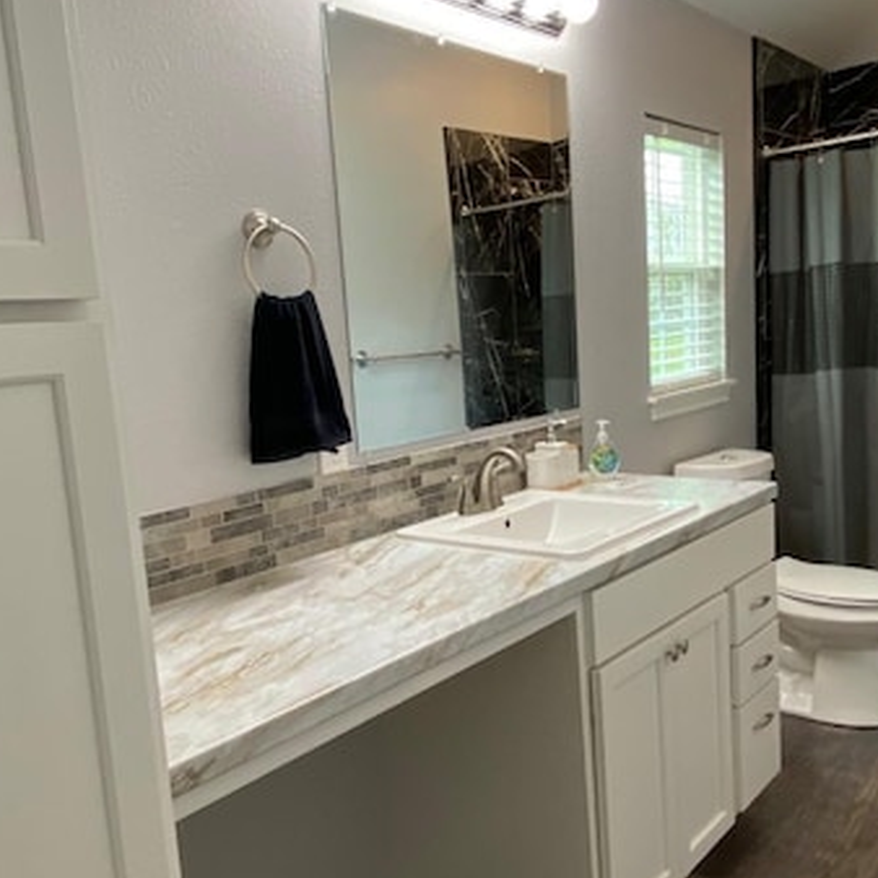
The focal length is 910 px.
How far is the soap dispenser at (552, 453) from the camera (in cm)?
227.9
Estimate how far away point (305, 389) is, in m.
1.665
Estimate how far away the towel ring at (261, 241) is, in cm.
165.8
